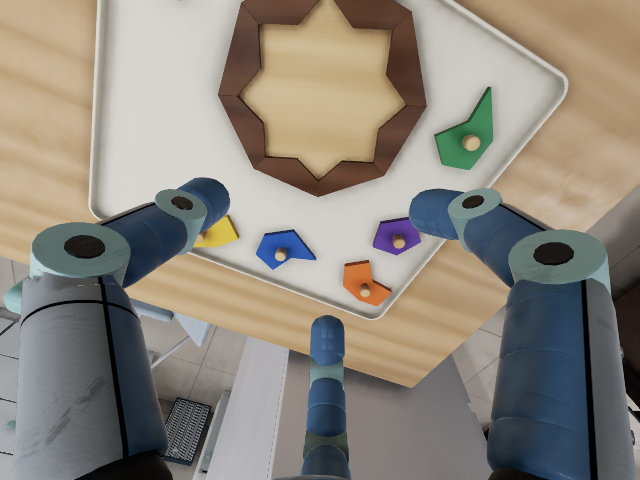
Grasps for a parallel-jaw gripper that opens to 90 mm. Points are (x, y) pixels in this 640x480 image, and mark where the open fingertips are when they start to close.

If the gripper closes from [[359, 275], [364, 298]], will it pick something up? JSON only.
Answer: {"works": true}

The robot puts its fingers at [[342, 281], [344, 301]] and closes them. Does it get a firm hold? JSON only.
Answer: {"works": false, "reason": "misses"}

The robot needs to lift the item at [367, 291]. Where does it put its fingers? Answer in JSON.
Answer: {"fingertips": [[358, 275], [366, 298]]}

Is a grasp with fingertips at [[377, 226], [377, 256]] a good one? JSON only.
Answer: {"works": false, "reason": "misses"}

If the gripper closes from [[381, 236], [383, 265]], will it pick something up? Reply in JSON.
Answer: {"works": false, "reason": "misses"}

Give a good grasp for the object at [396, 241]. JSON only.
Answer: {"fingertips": [[384, 243], [410, 234]]}

